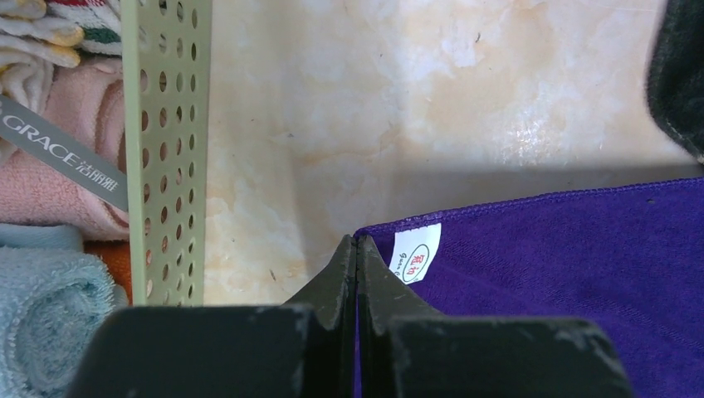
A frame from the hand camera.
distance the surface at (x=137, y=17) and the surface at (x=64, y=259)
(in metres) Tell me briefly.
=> roughly 0.088 metres
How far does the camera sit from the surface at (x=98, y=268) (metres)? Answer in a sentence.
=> That's 0.138 metres.
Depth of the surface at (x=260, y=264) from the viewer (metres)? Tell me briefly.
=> 0.231 metres or so.
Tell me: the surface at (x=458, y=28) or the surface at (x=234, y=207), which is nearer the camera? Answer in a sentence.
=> That would be the surface at (x=458, y=28).
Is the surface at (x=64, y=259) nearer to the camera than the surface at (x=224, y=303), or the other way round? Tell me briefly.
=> The surface at (x=64, y=259), by the look of it.
